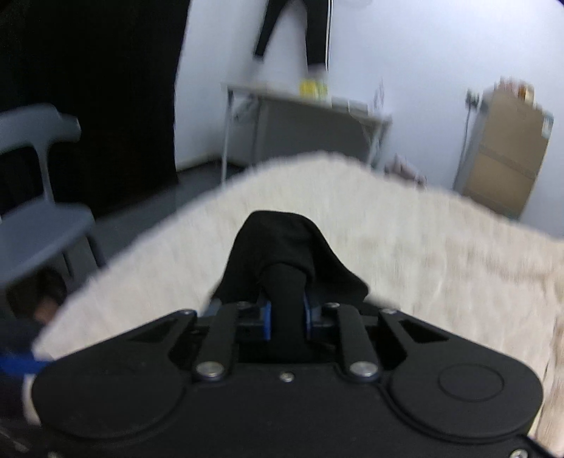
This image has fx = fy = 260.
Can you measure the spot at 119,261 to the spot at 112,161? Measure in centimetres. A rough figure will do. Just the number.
119
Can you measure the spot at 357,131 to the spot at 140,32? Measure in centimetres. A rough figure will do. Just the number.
148
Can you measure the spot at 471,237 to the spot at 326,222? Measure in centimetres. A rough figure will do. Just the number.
41
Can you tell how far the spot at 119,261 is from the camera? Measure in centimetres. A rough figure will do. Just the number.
40
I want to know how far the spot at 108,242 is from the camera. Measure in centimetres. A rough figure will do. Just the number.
118
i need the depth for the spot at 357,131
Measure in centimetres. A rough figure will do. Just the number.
159
